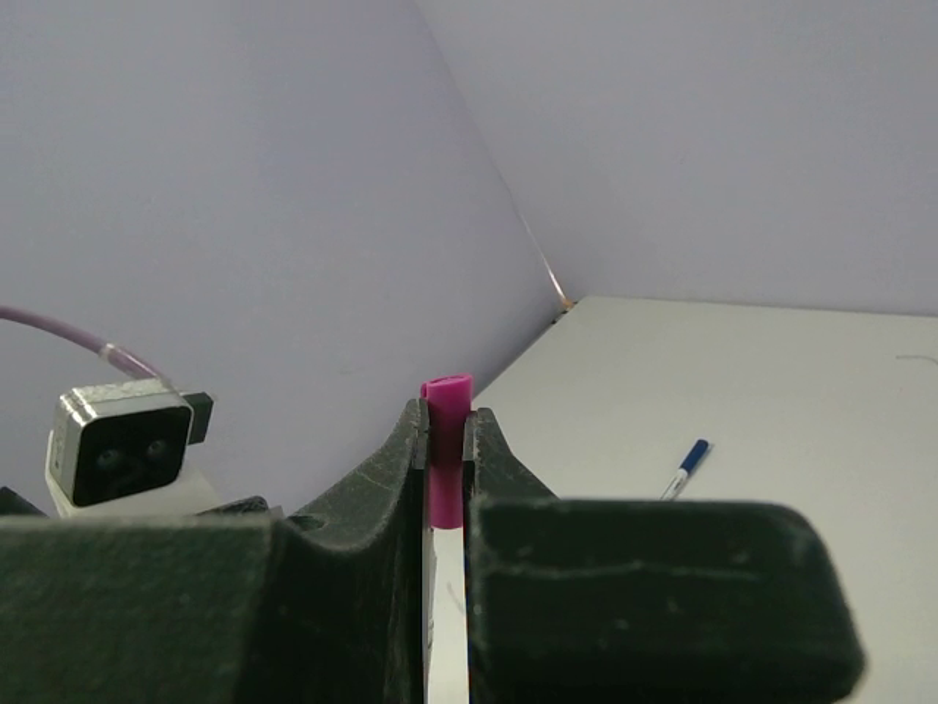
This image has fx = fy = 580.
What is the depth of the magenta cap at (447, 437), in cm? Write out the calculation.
Actual size ≈ 3.6 cm
Edges: (447, 377), (447, 528)
Size in the image = 528 − 377 = 151 px
Distance from the camera = focal length × actual size ÷ size in the image = 580 × 3.6 ÷ 151 = 13.8 cm
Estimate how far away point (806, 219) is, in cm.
62.4
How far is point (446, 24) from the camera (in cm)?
79.5
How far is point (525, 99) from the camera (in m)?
0.785
